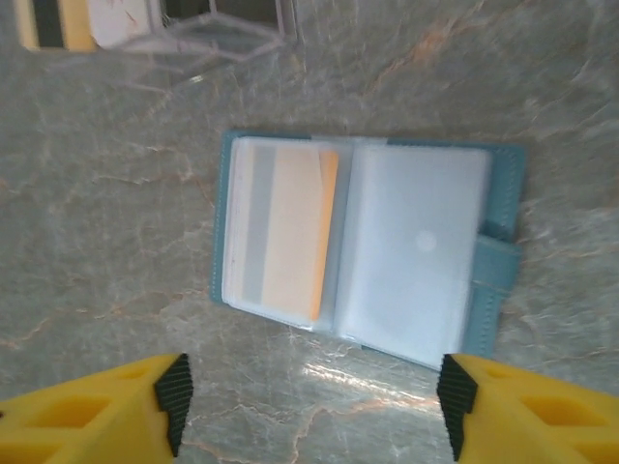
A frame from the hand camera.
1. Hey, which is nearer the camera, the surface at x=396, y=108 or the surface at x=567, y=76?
the surface at x=567, y=76
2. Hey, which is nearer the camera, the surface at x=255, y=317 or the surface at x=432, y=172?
the surface at x=432, y=172
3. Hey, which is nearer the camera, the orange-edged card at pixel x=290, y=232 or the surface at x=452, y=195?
the surface at x=452, y=195
